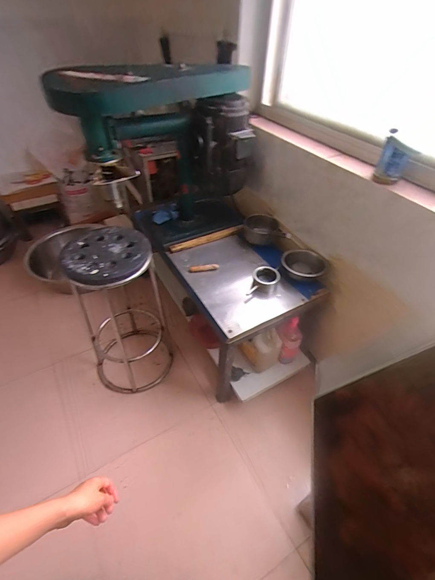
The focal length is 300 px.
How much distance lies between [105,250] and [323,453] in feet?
3.017

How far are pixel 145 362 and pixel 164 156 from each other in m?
1.125

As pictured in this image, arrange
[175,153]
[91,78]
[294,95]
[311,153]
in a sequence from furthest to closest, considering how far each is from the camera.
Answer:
[175,153] > [294,95] > [311,153] > [91,78]

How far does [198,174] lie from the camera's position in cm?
132.4

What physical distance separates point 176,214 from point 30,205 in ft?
4.644

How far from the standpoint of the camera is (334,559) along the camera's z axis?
1.644 ft

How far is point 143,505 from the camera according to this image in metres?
1.172

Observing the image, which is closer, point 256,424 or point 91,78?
point 91,78

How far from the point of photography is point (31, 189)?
2.080m

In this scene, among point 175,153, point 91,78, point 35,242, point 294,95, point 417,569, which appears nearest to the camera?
point 417,569

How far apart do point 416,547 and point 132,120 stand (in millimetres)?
1283

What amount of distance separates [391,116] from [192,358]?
1.445 metres

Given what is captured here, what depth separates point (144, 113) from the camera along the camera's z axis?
3.326 feet

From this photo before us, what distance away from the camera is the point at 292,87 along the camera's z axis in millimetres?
1245

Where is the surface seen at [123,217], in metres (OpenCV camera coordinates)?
(-0.706, -0.549, 2.279)

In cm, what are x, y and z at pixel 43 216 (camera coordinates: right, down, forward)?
(-138.2, -58.7, 239.6)

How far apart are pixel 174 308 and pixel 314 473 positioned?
1.449 m

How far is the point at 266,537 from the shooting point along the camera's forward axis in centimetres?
111.7

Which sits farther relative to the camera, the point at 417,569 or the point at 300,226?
the point at 300,226

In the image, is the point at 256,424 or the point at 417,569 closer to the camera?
the point at 417,569

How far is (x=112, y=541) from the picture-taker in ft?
3.581

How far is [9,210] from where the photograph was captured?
2.107 meters

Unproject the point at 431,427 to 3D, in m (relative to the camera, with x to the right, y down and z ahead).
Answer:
(0.338, 0.218, 0.478)
